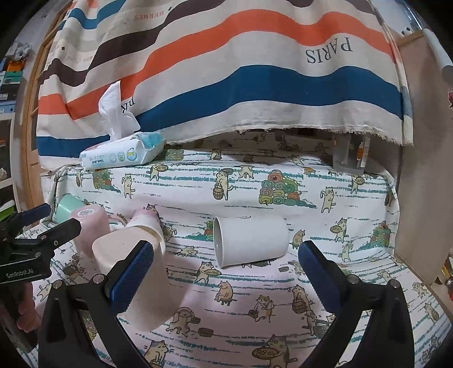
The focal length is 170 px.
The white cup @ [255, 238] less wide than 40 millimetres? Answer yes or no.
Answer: no
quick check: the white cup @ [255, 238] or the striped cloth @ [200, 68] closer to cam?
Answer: the white cup
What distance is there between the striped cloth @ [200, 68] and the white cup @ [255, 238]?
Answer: 334 millimetres
